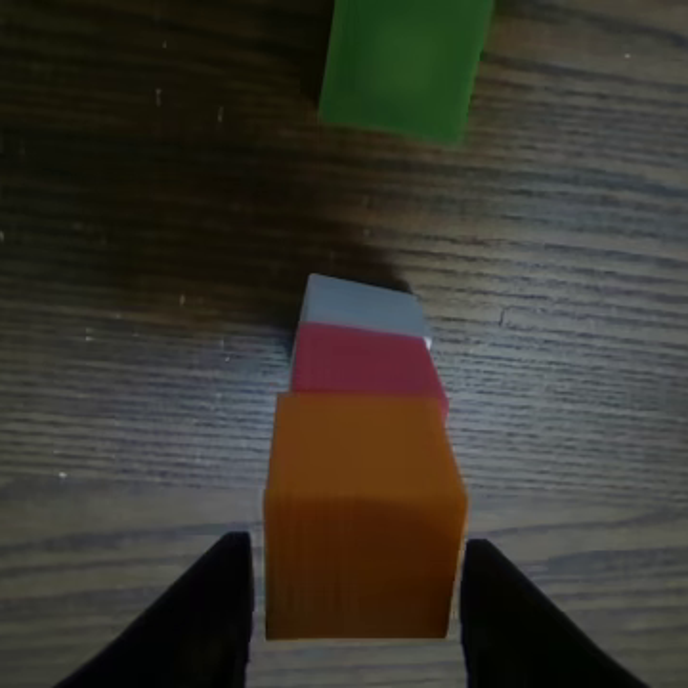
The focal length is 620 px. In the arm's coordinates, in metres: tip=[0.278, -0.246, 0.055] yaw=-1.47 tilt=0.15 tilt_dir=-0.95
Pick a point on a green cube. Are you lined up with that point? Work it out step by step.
Green cube: at (406, 48)
Where the gripper would land: (349, 574)
Gap right in the image ≈ 0.013 m
Gap up in the image ≈ 0.076 m
Image right, in the arm's axes = (cos(yaw), sin(yaw)) = (cos(-1.47), sin(-1.47)) = (0.101, -0.995)
Image up, in the arm's axes = (-sin(yaw), cos(yaw)) = (0.995, 0.101)
Move = gap right * image right + gap up * image up = 0.013 * (0.101, -0.995) + 0.076 * (0.995, 0.101) = (0.077, -0.005) m
Target = tip + move = (0.278, -0.246) + (0.077, -0.005) = (0.355, -0.251) m
Distance to move = sqrt(0.077^2 + (-0.005)^2) = 0.077 m
Lined up (within 0.02 m)? 0.077 >= 0.02, so no
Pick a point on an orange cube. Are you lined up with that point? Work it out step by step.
Orange cube: at (364, 497)
Where the gripper would land: (349, 574)
Gap right in the image ≈ 0.001 m
Gap up in the image ≈ 0.022 m
Image right, in the arm's axes = (cos(yaw), sin(yaw)) = (cos(-1.47), sin(-1.47)) = (0.101, -0.995)
Image up, in the arm's axes = (-sin(yaw), cos(yaw)) = (0.995, 0.101)
Move = gap right * image right + gap up * image up = 0.001 * (0.101, -0.995) + 0.022 * (0.995, 0.101) = (0.022, 0.001) m
Target = tip + move = (0.278, -0.246) + (0.022, 0.001) = (0.300, -0.245) m
Distance to move = sqrt(0.022^2 + 0.001^2) = 0.022 m
Lined up (within 0.02 m)? 0.022 >= 0.02, so no
